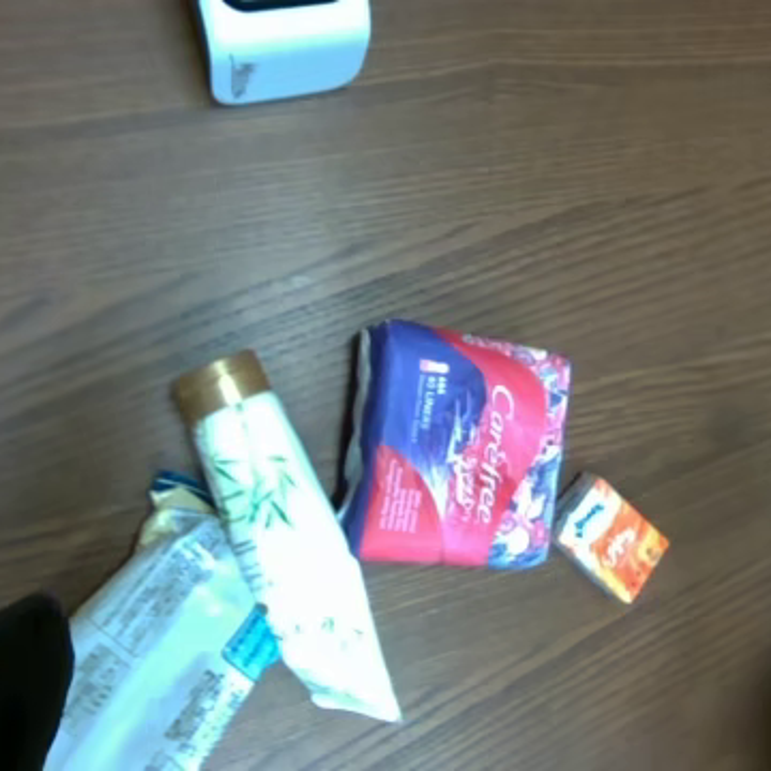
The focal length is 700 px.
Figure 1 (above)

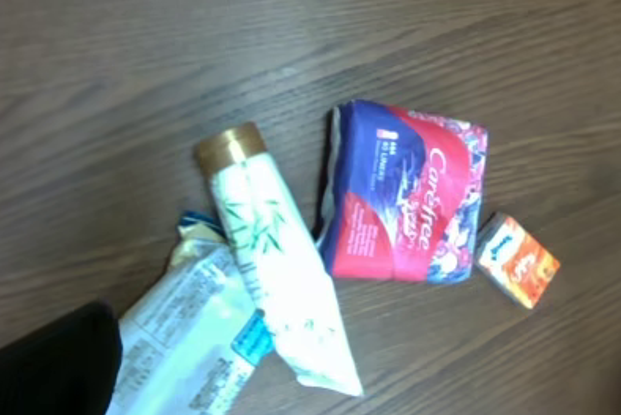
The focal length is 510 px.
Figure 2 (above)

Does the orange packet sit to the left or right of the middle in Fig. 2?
Right
